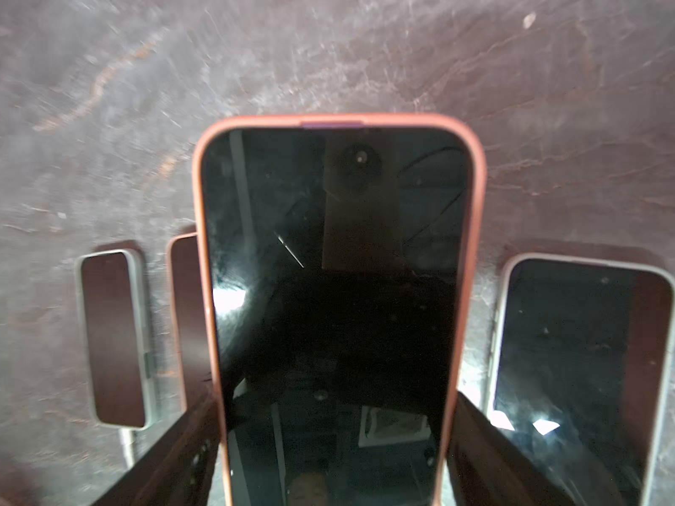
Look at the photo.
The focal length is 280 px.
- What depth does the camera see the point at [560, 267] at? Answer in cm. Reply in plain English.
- The point at [560, 267] sits about 15.8 cm away.
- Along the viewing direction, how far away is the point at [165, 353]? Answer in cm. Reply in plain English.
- The camera is 25.0 cm from the point at [165, 353].
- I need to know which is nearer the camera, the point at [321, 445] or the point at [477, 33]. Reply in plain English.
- The point at [321, 445], it seems.
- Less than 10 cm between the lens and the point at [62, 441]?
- nope
